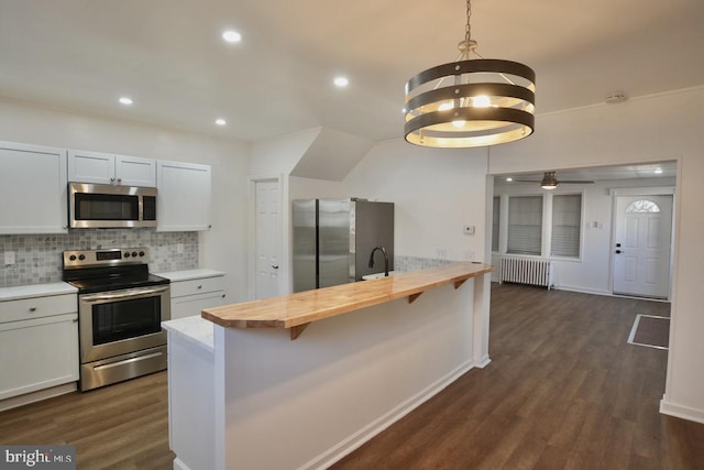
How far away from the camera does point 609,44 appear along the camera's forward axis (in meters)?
2.19

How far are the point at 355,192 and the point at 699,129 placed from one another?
347cm

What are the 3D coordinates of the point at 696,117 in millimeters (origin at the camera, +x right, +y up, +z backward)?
(2630, 898, -2832)

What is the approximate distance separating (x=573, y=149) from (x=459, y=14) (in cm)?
212

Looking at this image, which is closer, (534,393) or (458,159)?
(534,393)

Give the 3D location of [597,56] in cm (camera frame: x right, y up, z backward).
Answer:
(156, 113, -236)

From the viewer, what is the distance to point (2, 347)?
114 inches

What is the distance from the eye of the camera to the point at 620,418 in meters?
2.95

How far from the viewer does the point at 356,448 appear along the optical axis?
249cm

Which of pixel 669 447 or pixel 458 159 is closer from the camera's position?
pixel 669 447

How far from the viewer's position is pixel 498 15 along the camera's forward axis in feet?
6.31

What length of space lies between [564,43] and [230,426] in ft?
9.21

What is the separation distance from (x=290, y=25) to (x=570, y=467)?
315 centimetres

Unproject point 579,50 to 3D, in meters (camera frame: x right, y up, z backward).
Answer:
(1.39, 1.13, -2.27)

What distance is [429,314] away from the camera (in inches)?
127

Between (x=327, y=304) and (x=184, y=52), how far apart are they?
1.84m

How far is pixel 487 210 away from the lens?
155 inches

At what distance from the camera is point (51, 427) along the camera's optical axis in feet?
8.95

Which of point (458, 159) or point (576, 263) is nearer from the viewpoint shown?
point (458, 159)

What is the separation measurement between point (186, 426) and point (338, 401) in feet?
2.97

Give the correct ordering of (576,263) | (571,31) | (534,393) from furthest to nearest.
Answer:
(576,263) → (534,393) → (571,31)

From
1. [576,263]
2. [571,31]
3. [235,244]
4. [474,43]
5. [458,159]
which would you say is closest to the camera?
[474,43]

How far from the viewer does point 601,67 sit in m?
2.53
